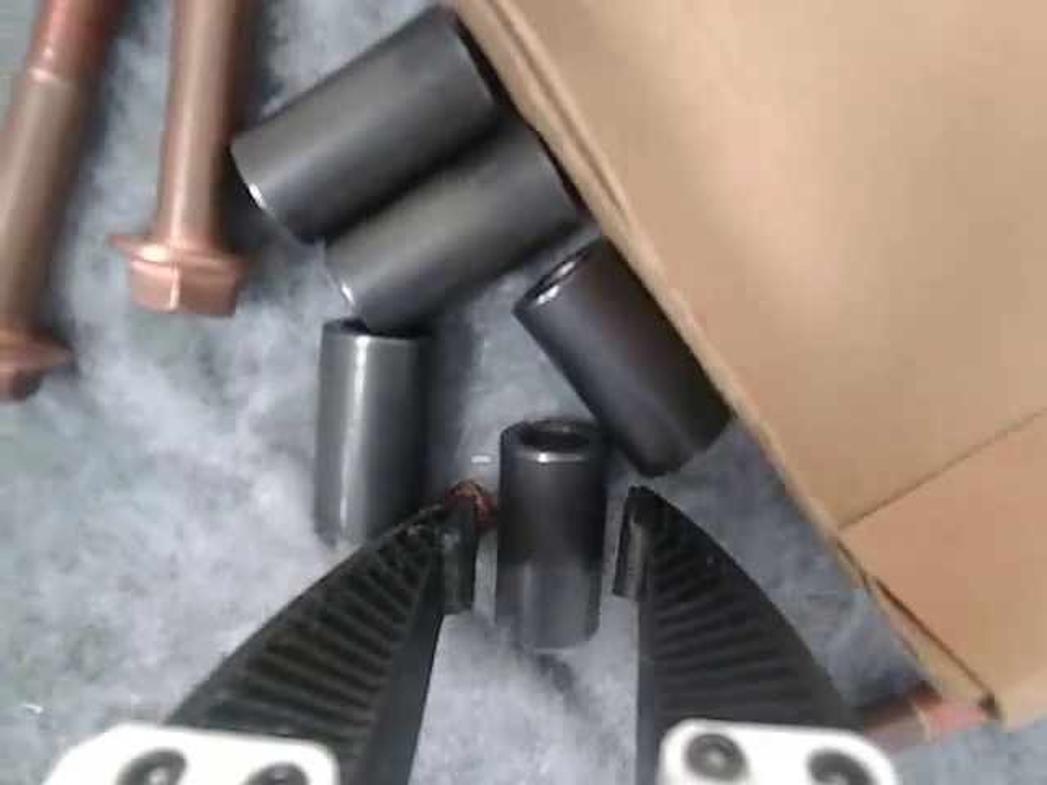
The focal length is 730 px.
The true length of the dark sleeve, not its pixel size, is 3.7 centimeters.
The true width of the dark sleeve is 1.7 centimeters.
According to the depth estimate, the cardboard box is 12.2 centimeters from the camera.
